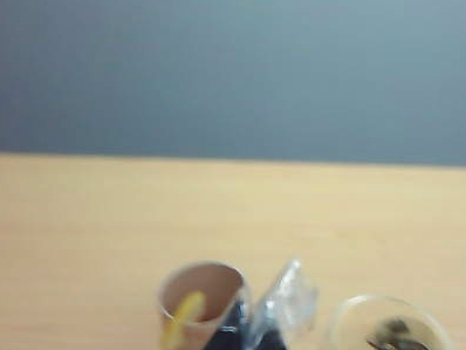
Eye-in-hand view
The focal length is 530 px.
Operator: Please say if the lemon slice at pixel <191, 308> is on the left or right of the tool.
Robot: left
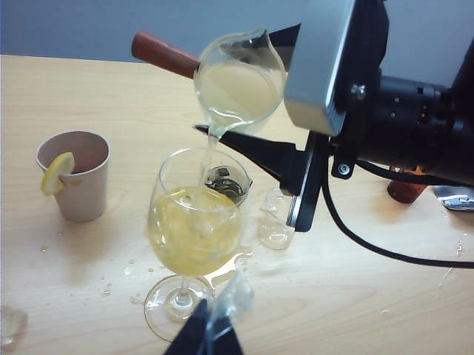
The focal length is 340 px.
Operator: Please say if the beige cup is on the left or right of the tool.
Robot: left
